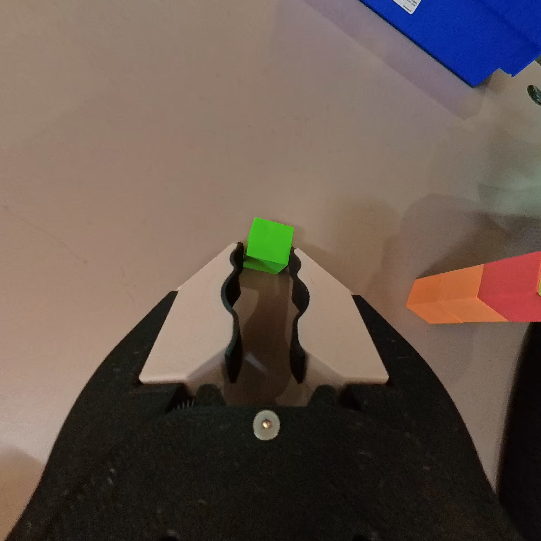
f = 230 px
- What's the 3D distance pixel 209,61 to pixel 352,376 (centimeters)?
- 25 cm or so.
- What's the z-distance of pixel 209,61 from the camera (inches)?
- It's 7 in away.
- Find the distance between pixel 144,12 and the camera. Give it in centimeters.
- It's roughly 18 cm from the lens.
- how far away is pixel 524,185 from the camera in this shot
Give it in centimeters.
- Depth: 25 cm.
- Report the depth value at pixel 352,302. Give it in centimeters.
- 9 cm, roughly.
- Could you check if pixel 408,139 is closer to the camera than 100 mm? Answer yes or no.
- no
